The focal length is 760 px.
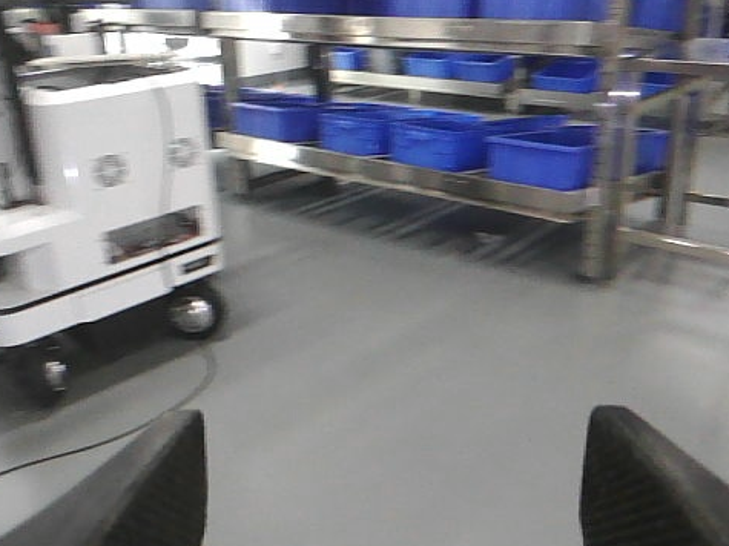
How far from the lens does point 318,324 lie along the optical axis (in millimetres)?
2511

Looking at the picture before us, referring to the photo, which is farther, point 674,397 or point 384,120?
point 384,120

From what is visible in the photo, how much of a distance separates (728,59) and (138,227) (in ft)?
6.052

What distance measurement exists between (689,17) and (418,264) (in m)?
1.367

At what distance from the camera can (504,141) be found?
2.608 meters

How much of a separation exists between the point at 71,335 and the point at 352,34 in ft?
4.779

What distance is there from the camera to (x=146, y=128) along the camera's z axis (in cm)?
208.8

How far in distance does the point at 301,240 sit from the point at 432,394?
1.383 meters

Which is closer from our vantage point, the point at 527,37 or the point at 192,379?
the point at 192,379

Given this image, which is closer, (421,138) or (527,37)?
(527,37)

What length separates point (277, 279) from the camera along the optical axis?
2.890m

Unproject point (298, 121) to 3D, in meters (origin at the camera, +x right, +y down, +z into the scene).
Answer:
(-0.290, -0.674, 3.410)

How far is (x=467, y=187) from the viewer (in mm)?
2780

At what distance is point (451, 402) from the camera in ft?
6.637

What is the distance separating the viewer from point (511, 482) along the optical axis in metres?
1.708

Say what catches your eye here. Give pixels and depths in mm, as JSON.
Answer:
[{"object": "steel rack", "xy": [412, 31], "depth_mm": 2683}]

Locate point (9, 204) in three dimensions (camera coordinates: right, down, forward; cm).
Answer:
(-92.9, -18.0, 206.0)

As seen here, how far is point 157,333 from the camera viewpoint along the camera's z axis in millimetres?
2526
